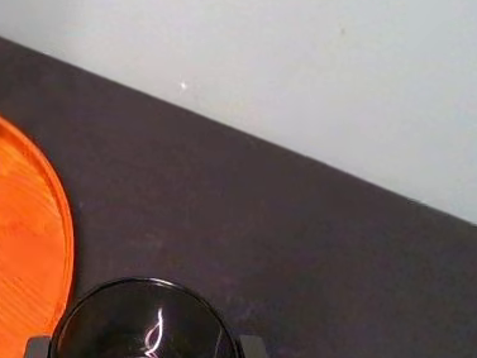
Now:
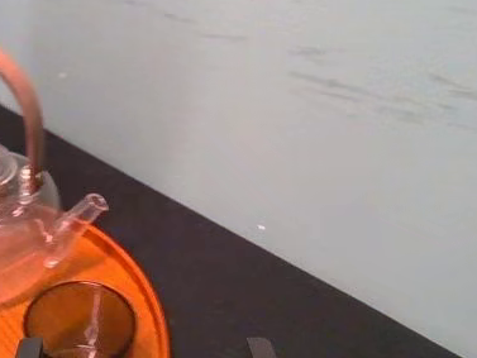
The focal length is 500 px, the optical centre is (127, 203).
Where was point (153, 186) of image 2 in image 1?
[56, 56]
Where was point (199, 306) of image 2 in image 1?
[114, 183]
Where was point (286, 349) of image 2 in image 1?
[220, 218]
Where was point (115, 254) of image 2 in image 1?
[6, 134]
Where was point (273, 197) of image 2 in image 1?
[194, 46]
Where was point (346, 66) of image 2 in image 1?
out of view
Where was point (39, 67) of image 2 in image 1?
out of view
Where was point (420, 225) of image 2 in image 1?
[366, 51]
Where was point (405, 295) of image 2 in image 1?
[351, 140]
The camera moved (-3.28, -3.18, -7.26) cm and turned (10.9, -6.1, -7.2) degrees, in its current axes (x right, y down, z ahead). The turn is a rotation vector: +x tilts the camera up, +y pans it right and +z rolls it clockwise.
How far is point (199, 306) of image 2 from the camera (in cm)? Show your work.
Match in image 1: (114, 183)
Lens distortion: small
Without the rotation = (114, 183) rotated by (-10.9, 6.1, 7.2) degrees = (164, 281)
Disparity in x = 164 - 199 = -35 px
Pixels from centre = 164 - 127 = 37 px
Depth = (focal length × move right - pixels from centre × move ahead) / disparity = (500 × (-3.28) - 37 × (-7.26)) / (-35) = (-1640 - (-268.62)) / (-35) = -1371.38 / (-35) = 39.2 cm
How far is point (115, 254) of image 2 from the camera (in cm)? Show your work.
Match in image 1: (6, 134)
Lens distortion: small
Without the rotation = (6, 134) rotated by (-10.9, 6.1, 7.2) degrees = (65, 219)
Disparity in x = 65 - 115 = -50 px
Pixels from centre = 65 - 127 = -62 px
Depth = (focal length × move right - pixels from centre × move ahead) / disparity = (500 × (-3.28) - (-62) × (-7.26)) / (-50) = (-1640 - 450.12) / (-50) = -2090.12 / (-50) = 41.8 cm
